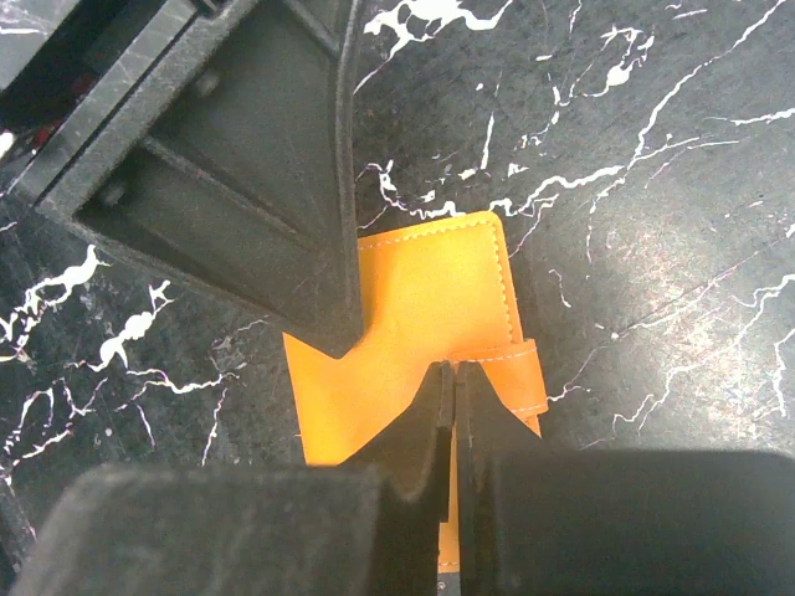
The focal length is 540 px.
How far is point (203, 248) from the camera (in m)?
0.124
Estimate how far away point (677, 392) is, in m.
0.162
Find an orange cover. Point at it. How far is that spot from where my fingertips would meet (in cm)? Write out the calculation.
Where the fingertips would meet: at (457, 372), depth ≈ 14.9 cm
Orange cover: at (439, 307), depth ≈ 15.8 cm
Forward = object depth - fingertip depth = 15.8 - 14.9 = 0.9 cm
Right of the fingertips ≈ -0.6 cm
Down from the fingertips ≈ -1.8 cm
Straight-line distance = √(forward² + right² + down²) = √(0.9² + (-0.6)² + (-1.8)²) = 2.1 cm
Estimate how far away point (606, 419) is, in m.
0.167
